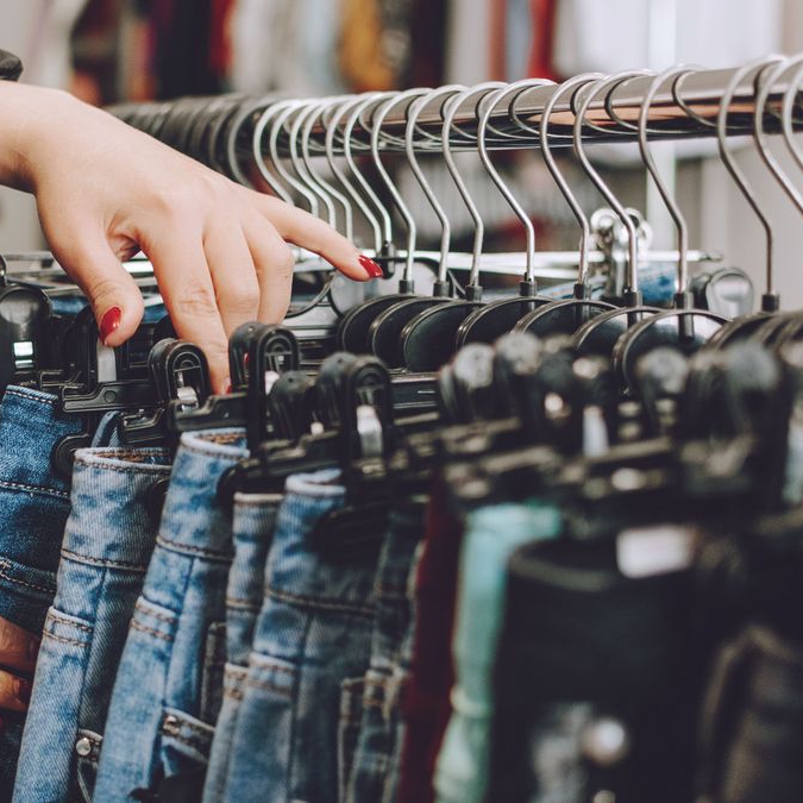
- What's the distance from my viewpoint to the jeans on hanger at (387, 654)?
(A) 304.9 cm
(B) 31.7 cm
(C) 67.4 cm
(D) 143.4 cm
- C
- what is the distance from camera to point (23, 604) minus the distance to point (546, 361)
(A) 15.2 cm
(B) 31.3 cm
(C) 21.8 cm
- C
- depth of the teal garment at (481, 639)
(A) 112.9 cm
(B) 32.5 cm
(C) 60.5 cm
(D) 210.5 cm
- C
